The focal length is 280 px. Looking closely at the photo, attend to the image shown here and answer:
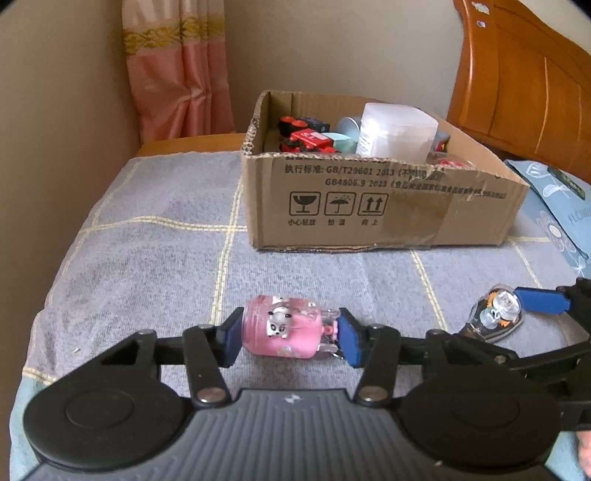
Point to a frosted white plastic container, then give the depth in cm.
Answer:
(397, 135), 19.1 cm

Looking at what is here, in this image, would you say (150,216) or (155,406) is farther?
(150,216)

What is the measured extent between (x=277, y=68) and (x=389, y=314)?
2.746ft

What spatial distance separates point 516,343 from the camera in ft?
0.50

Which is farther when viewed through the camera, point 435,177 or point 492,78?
point 492,78

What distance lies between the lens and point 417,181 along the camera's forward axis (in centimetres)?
17.3

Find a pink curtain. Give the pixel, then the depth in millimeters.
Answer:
(177, 74), 469 millimeters

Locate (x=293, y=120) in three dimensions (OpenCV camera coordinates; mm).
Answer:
(1, -159, 317)

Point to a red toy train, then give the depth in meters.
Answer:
(308,139), 0.257 meters

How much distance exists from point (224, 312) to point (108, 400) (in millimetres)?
120

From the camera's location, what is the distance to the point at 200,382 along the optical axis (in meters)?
0.07

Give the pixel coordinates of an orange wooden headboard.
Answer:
(528, 85)

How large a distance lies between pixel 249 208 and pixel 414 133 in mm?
144

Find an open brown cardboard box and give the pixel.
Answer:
(384, 207)

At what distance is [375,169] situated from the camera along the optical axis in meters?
0.17

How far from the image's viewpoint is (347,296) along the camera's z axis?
7.20 inches

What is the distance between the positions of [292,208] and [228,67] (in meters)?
0.80

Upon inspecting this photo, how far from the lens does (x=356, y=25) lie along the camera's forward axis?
2.038 feet

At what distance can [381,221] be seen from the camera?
0.20 m

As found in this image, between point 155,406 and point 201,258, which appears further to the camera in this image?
point 201,258

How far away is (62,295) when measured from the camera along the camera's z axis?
15.6 cm

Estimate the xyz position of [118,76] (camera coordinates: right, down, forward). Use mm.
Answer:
(-396, -390, 438)
